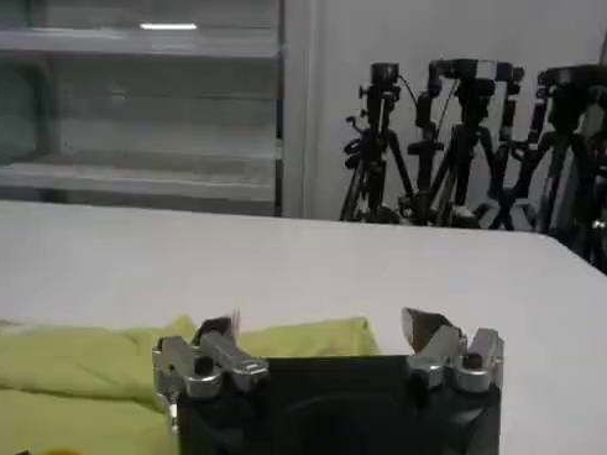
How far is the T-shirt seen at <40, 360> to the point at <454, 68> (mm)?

1122 mm.

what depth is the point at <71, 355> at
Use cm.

30.9 cm.

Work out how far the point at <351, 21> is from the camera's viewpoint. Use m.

1.459 m.

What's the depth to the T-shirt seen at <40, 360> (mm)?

303 mm.

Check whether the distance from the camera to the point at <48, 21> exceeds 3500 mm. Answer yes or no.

No.

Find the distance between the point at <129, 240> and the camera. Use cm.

54.9 cm.

